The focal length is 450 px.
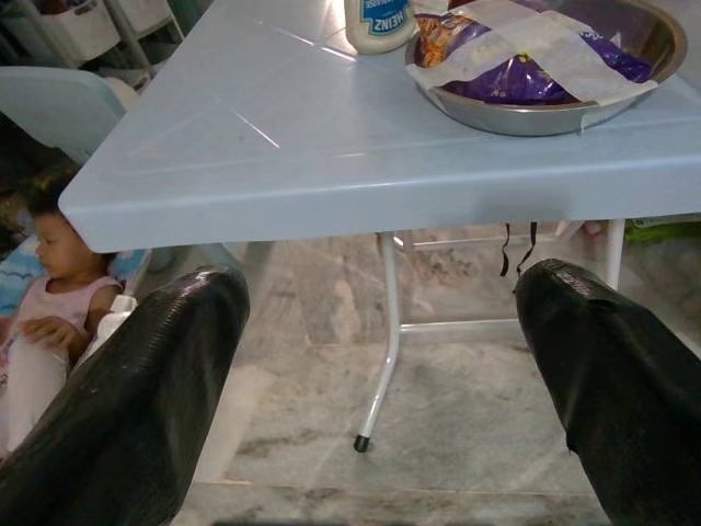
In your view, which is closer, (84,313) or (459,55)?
(459,55)

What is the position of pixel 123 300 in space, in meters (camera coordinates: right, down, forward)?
(-0.434, 0.071, 0.834)

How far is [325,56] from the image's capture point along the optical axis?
396 mm

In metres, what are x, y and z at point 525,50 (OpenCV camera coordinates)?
(0.105, -0.130, 0.270)

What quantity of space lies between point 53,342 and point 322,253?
0.645 m

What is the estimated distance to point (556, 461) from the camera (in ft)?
2.697

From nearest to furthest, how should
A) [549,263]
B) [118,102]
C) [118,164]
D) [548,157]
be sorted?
[549,263]
[548,157]
[118,164]
[118,102]

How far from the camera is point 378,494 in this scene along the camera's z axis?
2.750ft

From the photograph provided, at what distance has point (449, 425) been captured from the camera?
887 mm

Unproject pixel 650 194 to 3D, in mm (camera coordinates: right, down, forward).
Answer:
(163, -38, 243)

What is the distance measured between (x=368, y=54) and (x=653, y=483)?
1.260 feet

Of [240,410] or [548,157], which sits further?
[240,410]

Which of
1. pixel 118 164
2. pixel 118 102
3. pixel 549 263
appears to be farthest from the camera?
pixel 118 102

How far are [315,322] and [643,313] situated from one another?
3.373 ft

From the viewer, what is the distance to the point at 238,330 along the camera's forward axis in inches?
3.79

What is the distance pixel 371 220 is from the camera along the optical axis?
10.73 inches

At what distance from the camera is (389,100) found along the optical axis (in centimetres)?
32.0

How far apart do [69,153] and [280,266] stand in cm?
54.8

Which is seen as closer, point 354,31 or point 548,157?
point 548,157

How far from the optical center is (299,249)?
1240 millimetres

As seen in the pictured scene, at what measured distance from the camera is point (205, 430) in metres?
0.081

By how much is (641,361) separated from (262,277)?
1170mm

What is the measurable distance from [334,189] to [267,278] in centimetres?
95.8
